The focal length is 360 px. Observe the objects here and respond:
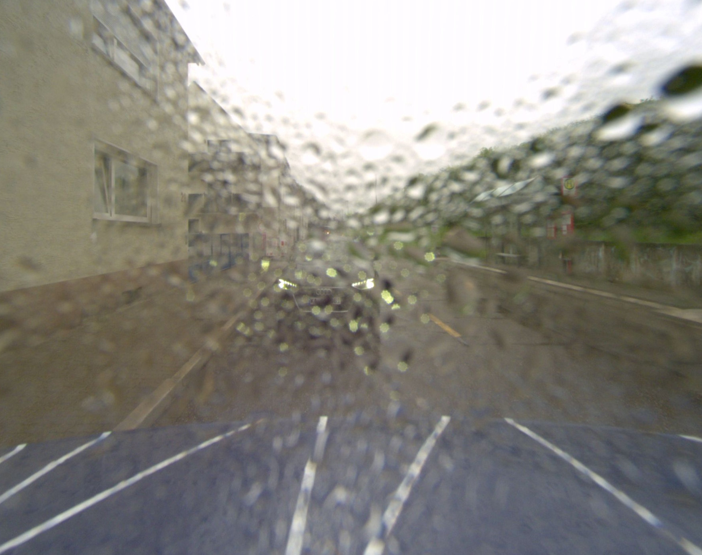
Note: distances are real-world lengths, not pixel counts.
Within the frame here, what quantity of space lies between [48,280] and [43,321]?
1.80 ft

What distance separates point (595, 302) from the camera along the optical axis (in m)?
8.22

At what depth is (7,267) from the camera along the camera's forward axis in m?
4.02

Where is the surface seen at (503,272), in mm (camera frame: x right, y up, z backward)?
(5456, 271, -13725)

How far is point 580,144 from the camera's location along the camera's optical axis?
12825 millimetres

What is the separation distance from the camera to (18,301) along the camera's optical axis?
4205mm

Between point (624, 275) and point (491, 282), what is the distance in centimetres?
338

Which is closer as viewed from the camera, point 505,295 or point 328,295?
point 328,295

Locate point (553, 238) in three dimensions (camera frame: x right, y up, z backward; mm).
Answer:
(6789, 1409, -12749)

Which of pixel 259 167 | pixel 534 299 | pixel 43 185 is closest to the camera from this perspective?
pixel 43 185

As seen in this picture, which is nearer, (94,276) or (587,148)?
(94,276)

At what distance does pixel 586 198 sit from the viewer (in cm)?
1392

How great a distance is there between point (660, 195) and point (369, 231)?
45.7 metres

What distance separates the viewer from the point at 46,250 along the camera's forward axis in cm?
461

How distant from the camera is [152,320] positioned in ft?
21.2

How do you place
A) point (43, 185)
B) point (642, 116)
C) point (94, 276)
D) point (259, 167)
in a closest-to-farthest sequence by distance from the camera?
point (43, 185) < point (94, 276) < point (642, 116) < point (259, 167)

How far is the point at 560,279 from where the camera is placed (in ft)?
37.9

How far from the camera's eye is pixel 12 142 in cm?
391

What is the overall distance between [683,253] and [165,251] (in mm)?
11435

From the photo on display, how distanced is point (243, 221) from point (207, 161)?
484 cm

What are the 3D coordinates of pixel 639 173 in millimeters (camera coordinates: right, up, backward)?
(8476, 3121, -11109)

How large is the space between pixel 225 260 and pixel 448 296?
9.19m

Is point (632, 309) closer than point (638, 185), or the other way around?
point (632, 309)
